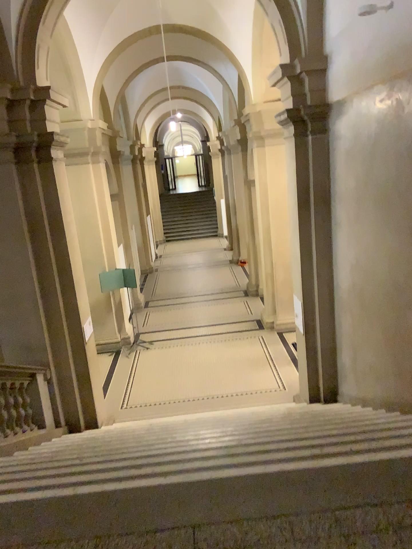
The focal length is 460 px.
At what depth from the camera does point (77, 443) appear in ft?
12.0

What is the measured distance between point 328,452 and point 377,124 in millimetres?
2690

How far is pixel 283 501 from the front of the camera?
2039 millimetres

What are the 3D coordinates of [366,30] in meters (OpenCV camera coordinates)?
(1.35, -1.99, 3.81)

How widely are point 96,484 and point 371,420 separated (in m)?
2.02

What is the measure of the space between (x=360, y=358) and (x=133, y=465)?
9.13ft

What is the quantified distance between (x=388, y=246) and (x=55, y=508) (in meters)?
3.19

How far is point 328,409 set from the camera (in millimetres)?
4219

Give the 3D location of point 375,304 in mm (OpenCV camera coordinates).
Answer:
(1606, 340, 4301)

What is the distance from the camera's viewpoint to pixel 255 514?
78.3 inches

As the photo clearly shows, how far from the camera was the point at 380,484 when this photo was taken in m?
2.11

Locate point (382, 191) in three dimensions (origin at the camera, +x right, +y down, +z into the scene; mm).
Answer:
(1513, -664, 3904)

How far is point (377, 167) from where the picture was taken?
3.93m

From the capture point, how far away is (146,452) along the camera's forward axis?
3.11 metres

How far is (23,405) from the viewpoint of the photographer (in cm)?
475

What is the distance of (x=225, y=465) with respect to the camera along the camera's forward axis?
248cm
